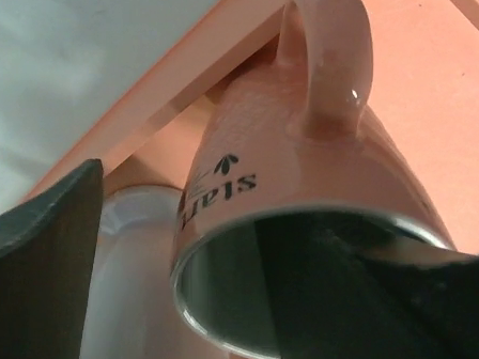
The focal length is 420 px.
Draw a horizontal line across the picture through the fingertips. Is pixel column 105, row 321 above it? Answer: No.
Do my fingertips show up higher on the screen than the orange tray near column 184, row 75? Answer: No.
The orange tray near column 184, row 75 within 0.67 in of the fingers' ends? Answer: No
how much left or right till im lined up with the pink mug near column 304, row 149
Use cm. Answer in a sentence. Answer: The side offset from the fingertips to the pink mug near column 304, row 149 works out to 2.9 cm right.
